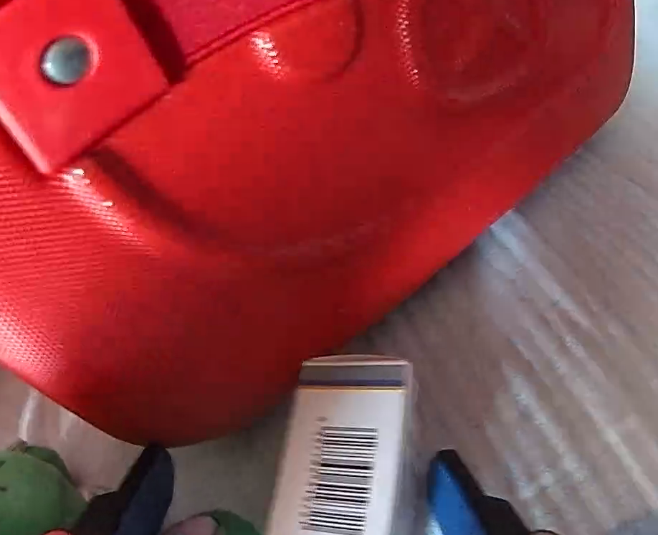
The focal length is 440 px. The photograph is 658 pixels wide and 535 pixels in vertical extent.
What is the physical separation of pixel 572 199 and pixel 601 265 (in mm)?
39

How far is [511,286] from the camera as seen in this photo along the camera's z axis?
0.151m

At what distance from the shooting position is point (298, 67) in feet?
0.246

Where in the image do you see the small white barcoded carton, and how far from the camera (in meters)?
(344, 478), 0.091 meters

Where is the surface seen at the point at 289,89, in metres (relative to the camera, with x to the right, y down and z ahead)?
(-0.007, -0.033, 0.077)

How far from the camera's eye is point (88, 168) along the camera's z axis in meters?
0.063

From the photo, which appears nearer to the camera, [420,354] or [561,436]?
[561,436]

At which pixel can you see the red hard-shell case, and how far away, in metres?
[191,105], 0.068 metres

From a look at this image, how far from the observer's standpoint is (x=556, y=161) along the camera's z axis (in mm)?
150

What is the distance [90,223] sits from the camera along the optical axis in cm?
6.8

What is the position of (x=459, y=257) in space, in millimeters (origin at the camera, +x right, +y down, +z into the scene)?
(51, -5, 166)

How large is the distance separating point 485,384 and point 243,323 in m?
0.080

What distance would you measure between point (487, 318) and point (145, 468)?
11.8 cm

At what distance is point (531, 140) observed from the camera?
13.1 centimetres

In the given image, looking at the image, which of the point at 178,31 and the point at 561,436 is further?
the point at 561,436

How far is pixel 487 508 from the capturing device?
0.077 meters

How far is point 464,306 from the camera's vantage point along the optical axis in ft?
0.498

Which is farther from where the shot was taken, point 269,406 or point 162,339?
point 269,406

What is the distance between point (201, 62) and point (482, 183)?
0.302ft
